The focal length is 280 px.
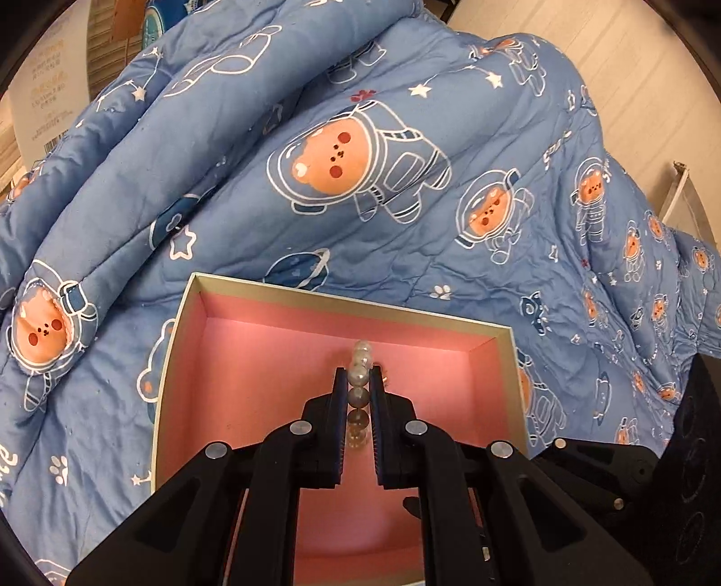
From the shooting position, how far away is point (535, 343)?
0.802ft

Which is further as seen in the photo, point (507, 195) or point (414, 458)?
point (507, 195)

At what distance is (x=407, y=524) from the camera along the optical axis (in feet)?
0.437

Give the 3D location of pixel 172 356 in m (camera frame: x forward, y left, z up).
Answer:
(0.097, 0.080, -0.023)

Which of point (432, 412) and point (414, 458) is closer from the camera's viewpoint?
point (414, 458)

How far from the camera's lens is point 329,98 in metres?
0.167

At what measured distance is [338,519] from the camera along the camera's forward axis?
0.124 m

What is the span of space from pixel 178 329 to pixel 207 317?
52mm

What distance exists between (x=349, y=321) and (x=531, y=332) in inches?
8.20

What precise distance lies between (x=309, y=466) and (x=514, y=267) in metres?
0.278

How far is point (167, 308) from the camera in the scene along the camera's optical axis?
144 millimetres

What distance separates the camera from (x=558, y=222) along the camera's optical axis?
0.275m

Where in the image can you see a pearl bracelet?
(359,374)

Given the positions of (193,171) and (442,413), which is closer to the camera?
(193,171)

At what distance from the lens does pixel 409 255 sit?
0.702ft

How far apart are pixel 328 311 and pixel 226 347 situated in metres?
0.067

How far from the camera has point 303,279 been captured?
0.621 feet

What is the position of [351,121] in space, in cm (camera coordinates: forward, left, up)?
(13.2, 0.5, 10.2)
